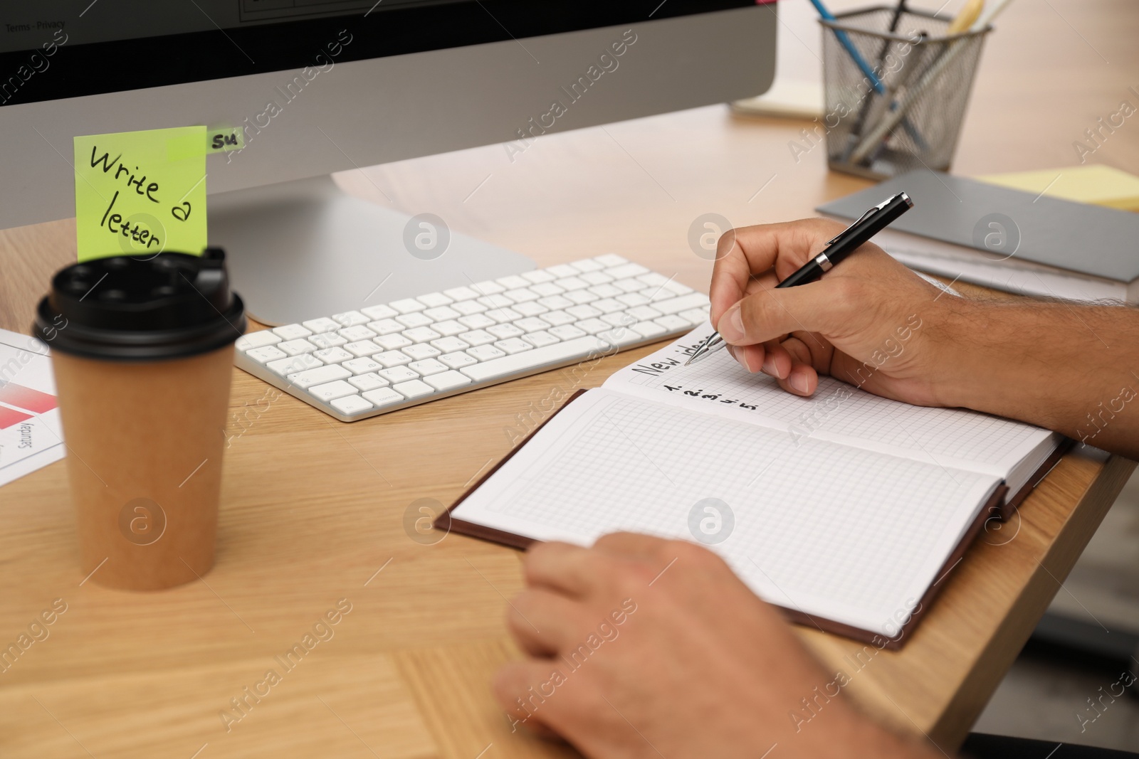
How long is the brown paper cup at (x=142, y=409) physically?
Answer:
11.8 cm
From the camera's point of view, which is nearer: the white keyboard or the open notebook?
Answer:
the open notebook
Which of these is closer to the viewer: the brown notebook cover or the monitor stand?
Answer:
the brown notebook cover
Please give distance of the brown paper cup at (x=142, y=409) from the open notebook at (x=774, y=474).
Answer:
25.8 cm
